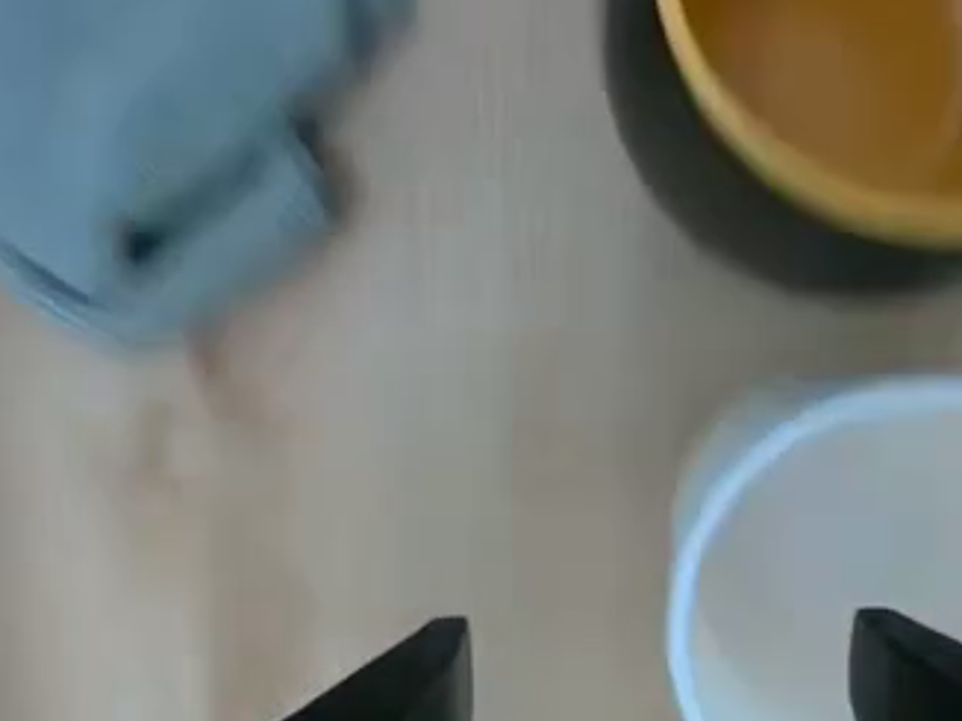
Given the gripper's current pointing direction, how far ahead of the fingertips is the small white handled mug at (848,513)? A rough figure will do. Approximately 15 cm.
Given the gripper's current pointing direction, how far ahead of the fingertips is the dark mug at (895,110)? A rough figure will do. Approximately 20 cm.
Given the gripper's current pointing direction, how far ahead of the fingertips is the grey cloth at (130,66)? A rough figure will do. Approximately 20 cm.
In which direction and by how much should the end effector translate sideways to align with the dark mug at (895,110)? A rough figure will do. Right: 8 cm.
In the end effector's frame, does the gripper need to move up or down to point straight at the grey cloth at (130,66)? Up.
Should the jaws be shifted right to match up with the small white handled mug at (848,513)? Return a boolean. True
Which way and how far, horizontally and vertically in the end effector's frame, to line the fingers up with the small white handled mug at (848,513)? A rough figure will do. Right: 7 cm, down: 4 cm.
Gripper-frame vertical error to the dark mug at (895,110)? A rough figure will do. Up: 6 cm.
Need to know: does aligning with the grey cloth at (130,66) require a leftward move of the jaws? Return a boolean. True
